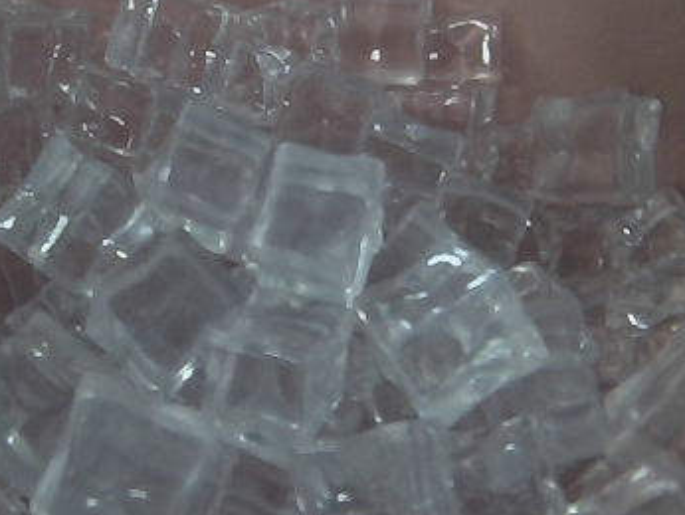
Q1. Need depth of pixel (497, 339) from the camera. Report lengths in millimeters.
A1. 164 mm

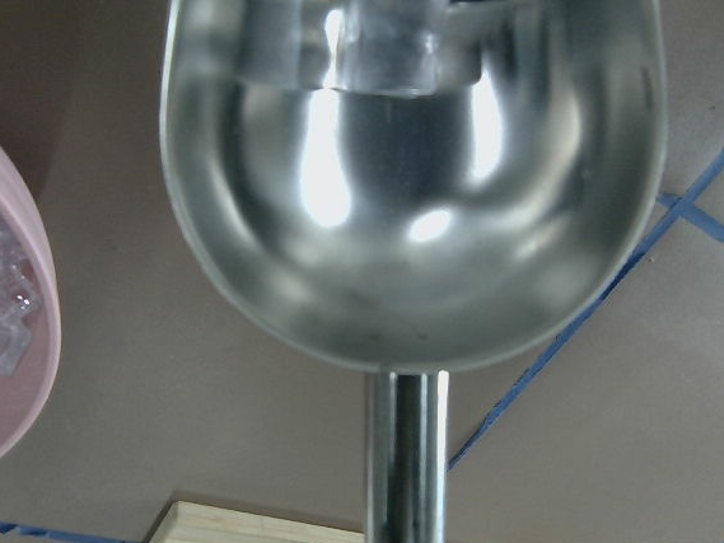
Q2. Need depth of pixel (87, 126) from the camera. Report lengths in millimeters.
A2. 264 mm

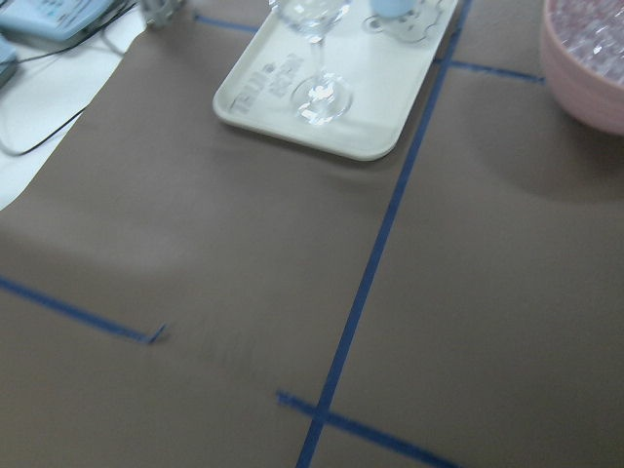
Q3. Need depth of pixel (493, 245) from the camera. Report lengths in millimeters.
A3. 420 mm

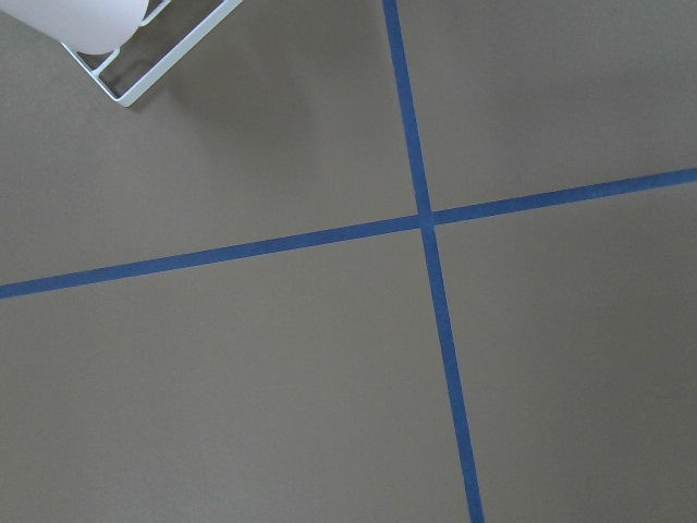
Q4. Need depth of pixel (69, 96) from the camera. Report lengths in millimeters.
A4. 373 mm

